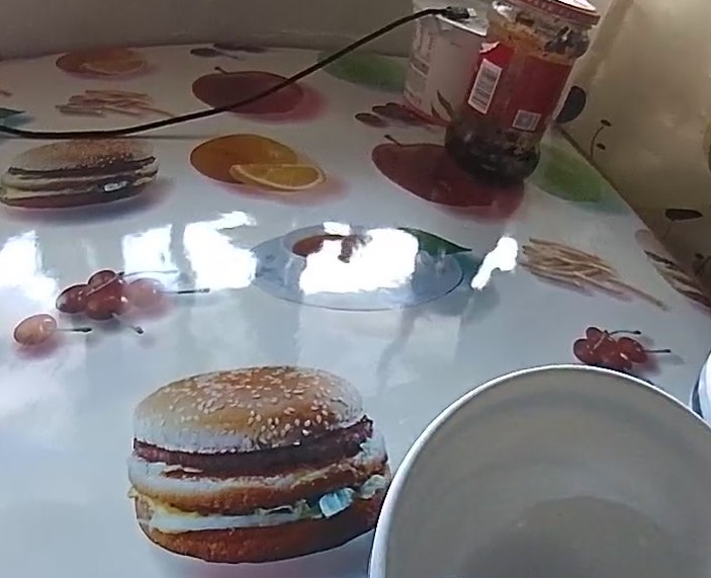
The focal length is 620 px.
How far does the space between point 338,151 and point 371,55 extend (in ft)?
0.694

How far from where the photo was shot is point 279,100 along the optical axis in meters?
0.442

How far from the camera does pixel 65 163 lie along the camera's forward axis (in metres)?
0.337

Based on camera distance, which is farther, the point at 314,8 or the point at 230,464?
the point at 314,8

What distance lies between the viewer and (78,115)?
15.16 inches

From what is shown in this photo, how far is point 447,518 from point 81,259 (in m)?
0.220

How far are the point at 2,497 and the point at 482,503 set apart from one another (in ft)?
0.524

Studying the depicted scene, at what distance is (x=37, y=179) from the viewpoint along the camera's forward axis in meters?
0.321

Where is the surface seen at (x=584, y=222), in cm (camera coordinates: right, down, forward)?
(15.1, -5.0, 39.9)

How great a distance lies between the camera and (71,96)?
1.333 ft

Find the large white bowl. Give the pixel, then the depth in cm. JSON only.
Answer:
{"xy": [584, 564], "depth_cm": 13.7}

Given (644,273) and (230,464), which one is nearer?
(230,464)

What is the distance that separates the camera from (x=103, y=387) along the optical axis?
0.224 meters

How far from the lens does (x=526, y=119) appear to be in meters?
0.378

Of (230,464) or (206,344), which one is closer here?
(230,464)

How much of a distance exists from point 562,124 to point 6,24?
49.8 centimetres

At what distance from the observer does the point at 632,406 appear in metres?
0.145

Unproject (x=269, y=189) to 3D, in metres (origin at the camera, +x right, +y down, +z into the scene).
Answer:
(-0.048, -0.057, 0.346)
